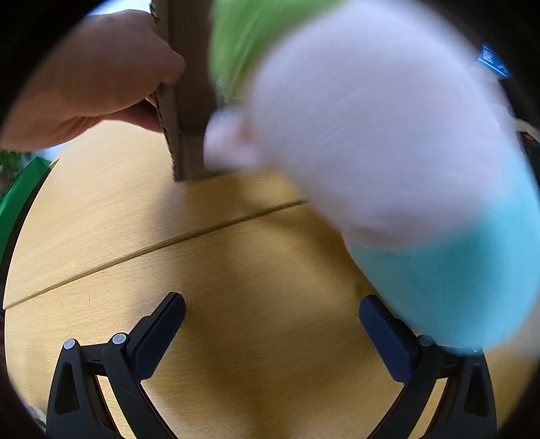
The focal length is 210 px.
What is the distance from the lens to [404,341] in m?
0.067

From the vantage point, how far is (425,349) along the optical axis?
0.057 m

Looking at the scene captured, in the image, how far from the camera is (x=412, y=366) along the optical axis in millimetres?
54
